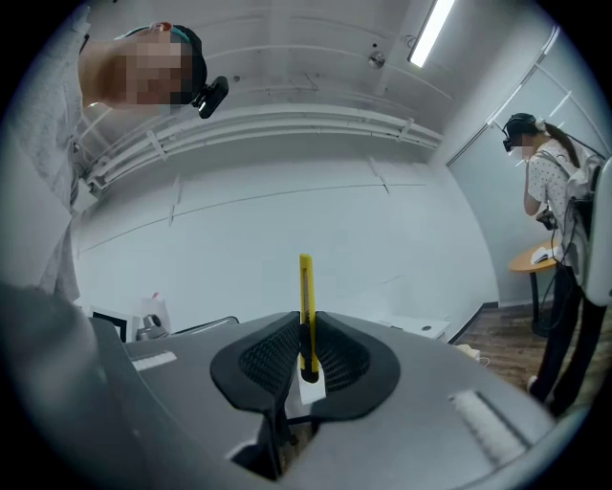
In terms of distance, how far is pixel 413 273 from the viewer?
4.077 feet

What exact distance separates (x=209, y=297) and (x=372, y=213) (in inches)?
67.13

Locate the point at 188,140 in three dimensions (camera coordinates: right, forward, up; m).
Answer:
(-1.173, 1.006, 1.008)

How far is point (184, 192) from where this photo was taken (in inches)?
50.88

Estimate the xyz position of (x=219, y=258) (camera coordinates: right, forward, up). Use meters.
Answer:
(-0.750, 1.118, -0.146)

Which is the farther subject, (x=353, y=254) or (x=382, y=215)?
(x=382, y=215)

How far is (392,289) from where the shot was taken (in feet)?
3.846

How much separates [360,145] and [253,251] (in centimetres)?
203.0

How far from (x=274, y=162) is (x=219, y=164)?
689 mm

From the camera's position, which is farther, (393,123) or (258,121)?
(393,123)

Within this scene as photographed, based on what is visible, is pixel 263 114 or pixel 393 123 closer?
pixel 263 114

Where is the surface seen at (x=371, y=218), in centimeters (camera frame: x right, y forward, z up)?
(65.9, 139.7, 23.8)

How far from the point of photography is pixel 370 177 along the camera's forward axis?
5.233ft

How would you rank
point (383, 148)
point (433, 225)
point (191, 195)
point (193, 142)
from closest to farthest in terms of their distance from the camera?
point (193, 142) → point (191, 195) → point (433, 225) → point (383, 148)

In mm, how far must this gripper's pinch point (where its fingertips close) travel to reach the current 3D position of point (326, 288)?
1087

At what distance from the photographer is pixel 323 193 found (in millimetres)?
1438

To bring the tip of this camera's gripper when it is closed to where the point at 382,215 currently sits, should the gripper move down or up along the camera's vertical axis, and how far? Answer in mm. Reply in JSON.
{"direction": "up", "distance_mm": 330}

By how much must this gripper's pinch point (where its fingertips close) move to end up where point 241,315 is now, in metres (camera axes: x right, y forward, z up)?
(-0.504, 0.886, -0.518)

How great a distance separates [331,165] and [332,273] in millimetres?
1255

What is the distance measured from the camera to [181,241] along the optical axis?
1.122 metres

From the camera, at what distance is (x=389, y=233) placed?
1.358 metres

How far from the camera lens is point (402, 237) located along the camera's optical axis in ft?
4.464

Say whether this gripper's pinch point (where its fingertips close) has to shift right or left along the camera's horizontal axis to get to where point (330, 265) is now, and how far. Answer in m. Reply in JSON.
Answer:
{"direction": "right", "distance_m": 0.203}

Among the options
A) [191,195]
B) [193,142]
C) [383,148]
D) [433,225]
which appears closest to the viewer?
[193,142]

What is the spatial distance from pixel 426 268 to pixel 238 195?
2.100 metres

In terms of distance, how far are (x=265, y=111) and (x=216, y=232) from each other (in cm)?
120.1

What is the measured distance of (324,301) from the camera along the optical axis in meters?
1.094
